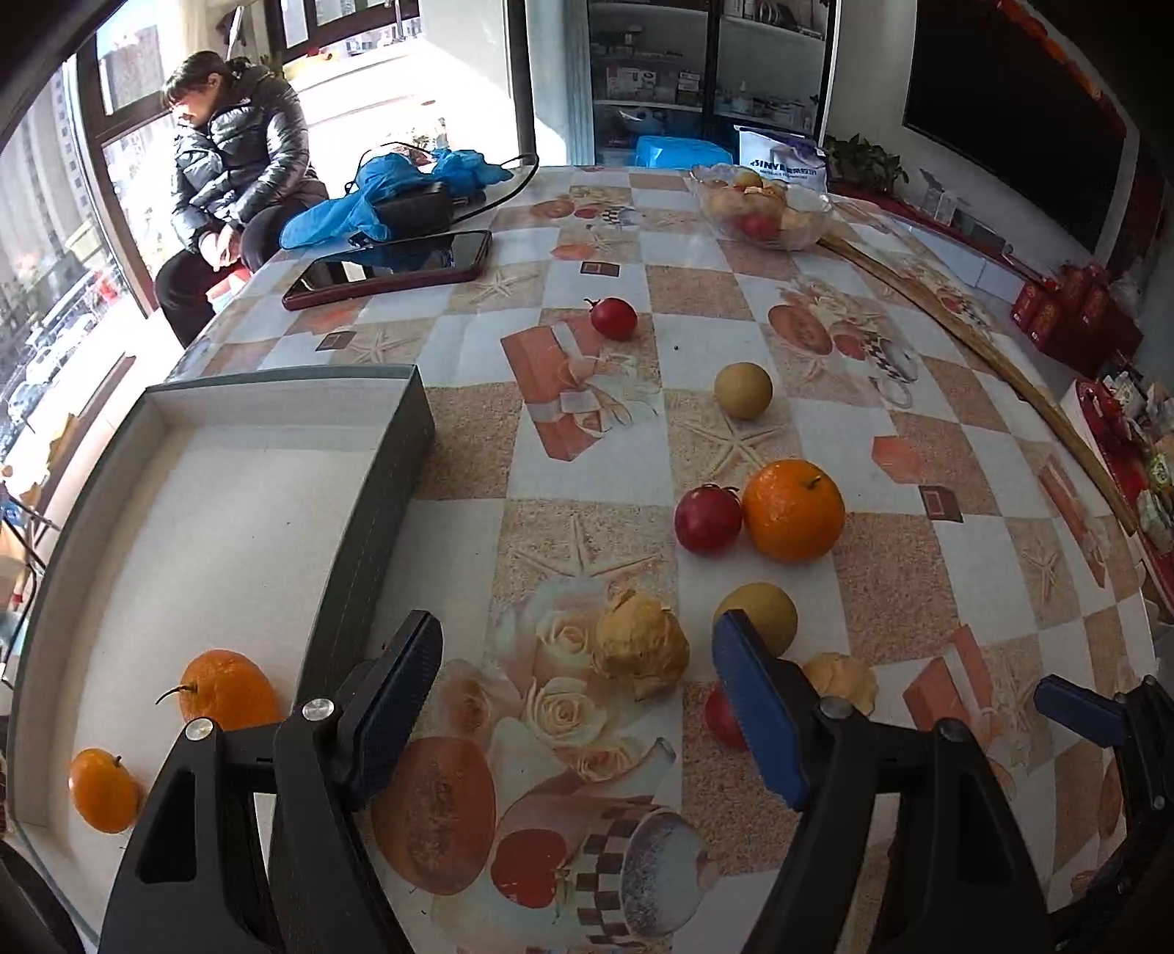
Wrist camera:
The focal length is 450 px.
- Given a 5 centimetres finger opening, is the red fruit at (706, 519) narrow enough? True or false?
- true
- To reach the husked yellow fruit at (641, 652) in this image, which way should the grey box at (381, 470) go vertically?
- down
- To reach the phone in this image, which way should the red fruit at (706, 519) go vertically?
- up
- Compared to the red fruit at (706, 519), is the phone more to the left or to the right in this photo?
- left
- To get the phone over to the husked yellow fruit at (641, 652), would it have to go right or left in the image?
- right
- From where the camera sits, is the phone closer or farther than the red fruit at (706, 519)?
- farther
